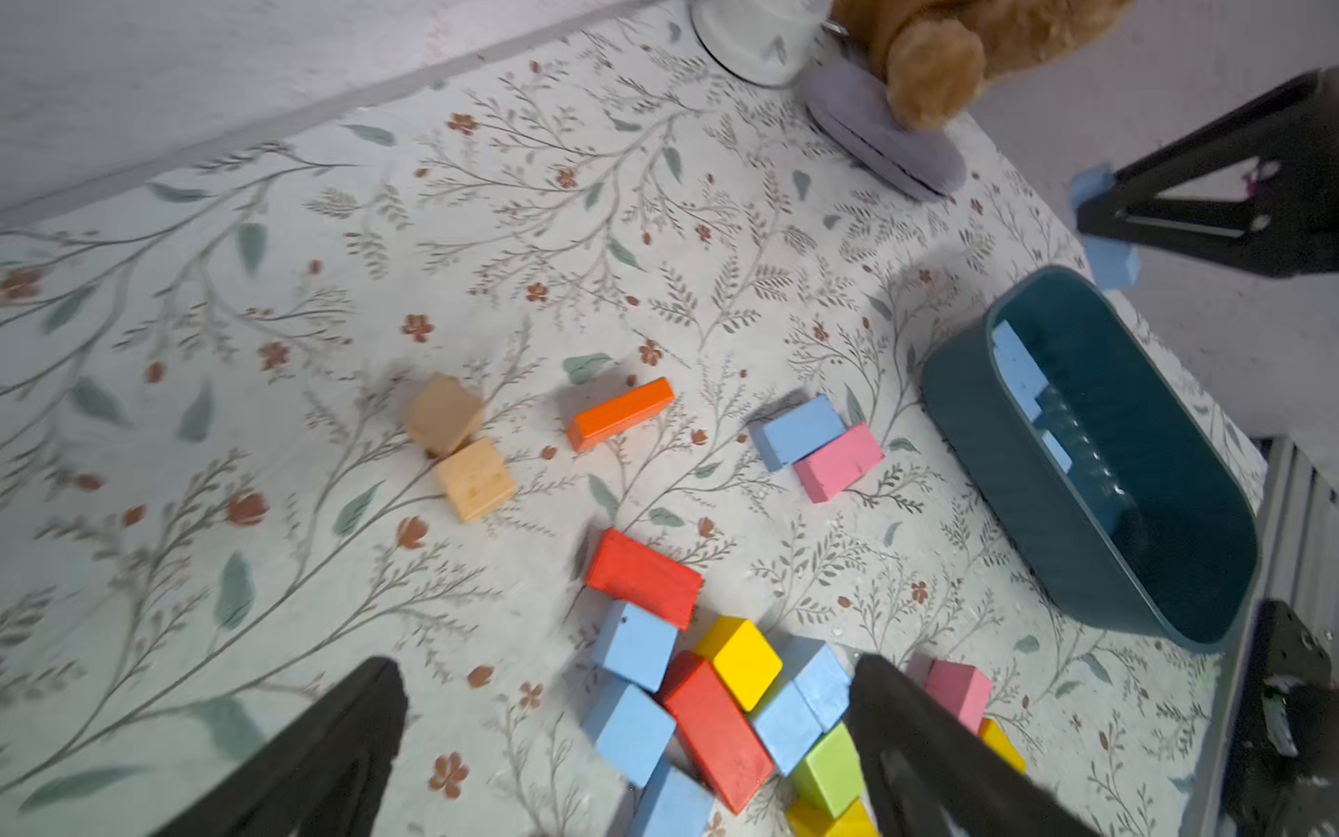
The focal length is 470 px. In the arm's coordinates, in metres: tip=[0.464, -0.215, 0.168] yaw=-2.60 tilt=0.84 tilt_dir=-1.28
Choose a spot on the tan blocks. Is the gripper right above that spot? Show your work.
Tan blocks: pixel (443, 413)
Where the gripper would land: (554, 623)
Error right in the picture ≈ -0.063 m
Error up in the picture ≈ 0.096 m
Picture right, in the arm's axes = (cos(yaw), sin(yaw)) = (cos(-2.60), sin(-2.60)) = (-0.857, -0.516)
Picture up, in the arm's axes = (-sin(yaw), cos(yaw)) = (0.516, -0.857)
Move = error right · picture right + error up · picture up = -0.063 · (-0.857, -0.516) + 0.096 · (0.516, -0.857) = (0.104, -0.050) m
New position = tip + move = (0.464, -0.215) + (0.104, -0.050) = (0.568, -0.265) m
Length of the move = √(0.104² + (-0.050)²) = 0.115 m
Lined up (within 0.02 m)? 0.115 ≥ 0.02, so no
